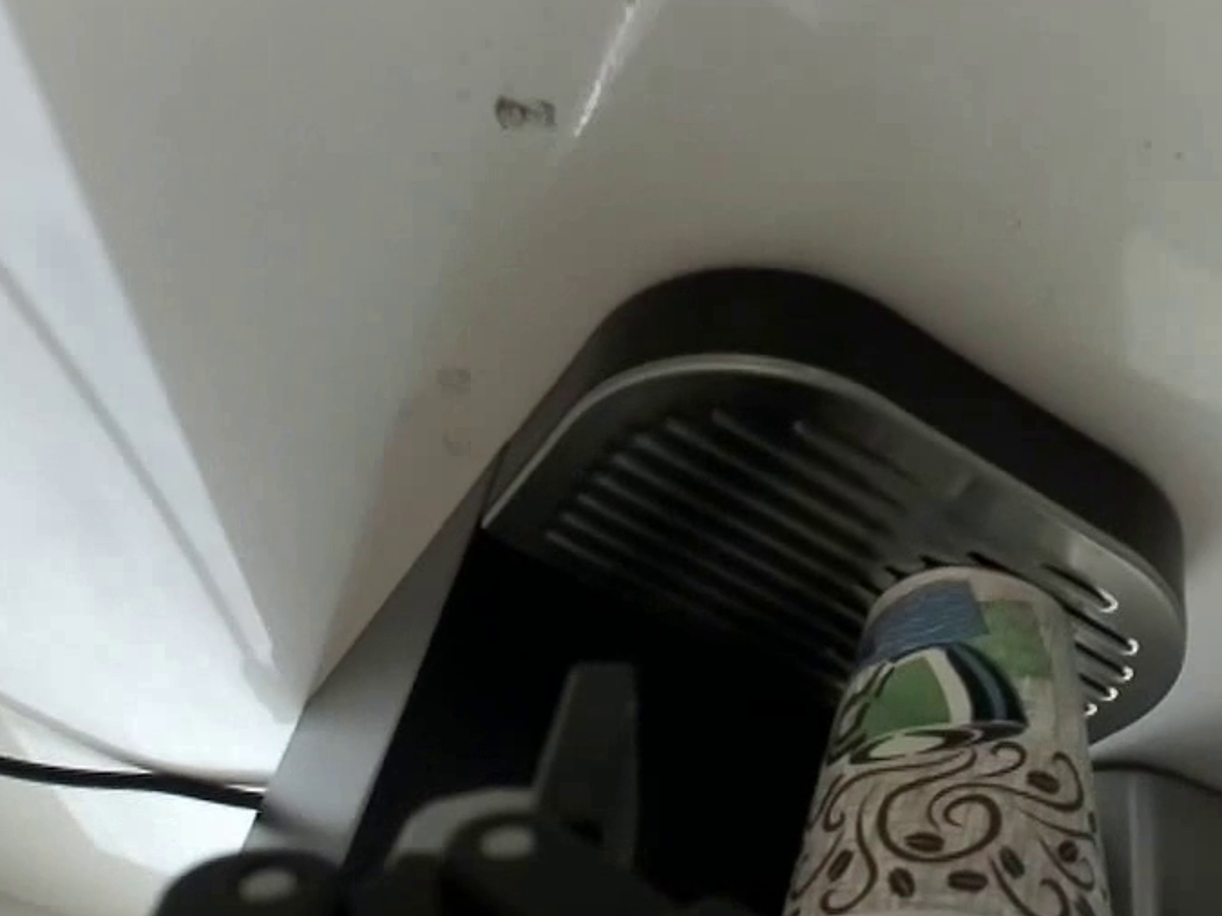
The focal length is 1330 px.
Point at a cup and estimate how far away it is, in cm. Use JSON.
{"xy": [958, 824], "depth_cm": 30.4}
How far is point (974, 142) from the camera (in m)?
0.311
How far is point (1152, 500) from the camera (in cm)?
37.6
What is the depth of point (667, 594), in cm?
39.9
